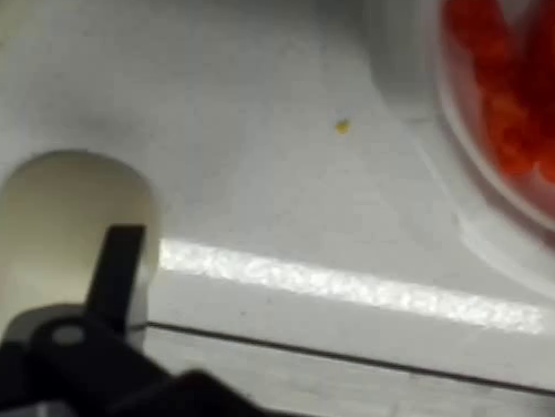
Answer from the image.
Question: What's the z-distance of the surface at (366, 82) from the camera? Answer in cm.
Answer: Estimated at 16.4 cm.

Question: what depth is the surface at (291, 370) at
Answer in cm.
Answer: Approximately 19.3 cm.

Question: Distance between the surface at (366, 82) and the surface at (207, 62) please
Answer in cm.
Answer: About 3.2 cm apart.

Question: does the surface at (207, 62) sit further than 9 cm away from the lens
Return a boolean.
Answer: true

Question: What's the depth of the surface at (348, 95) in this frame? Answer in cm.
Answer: It's about 16.5 cm away.

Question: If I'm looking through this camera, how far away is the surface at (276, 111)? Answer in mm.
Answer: Close to 165 mm.

